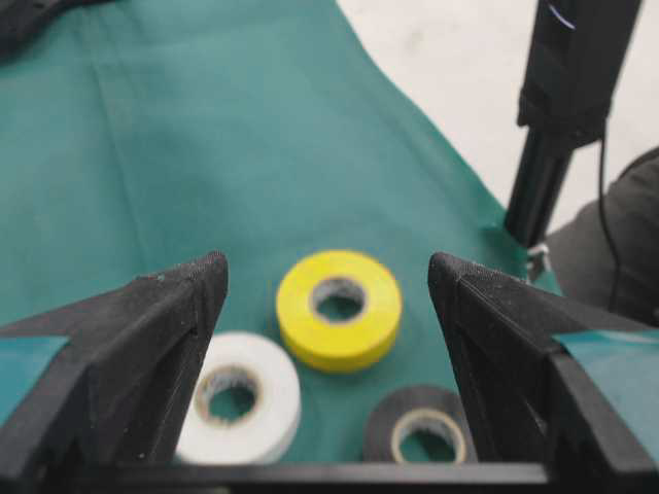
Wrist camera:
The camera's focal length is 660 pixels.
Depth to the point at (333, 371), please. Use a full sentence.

Looking through the camera, the point at (333, 371) is about 0.387 meters away.

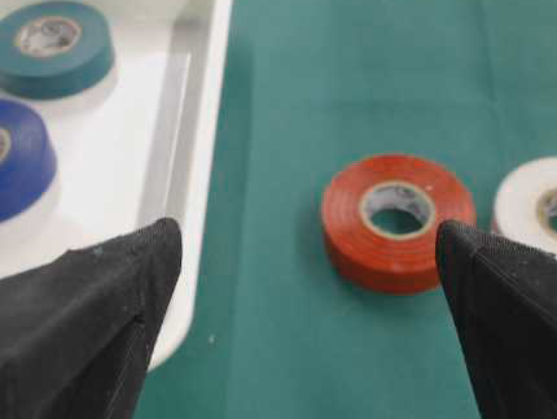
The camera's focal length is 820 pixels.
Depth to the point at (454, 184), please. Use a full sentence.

Looking through the camera, the point at (454, 184) is about 0.413 meters away.

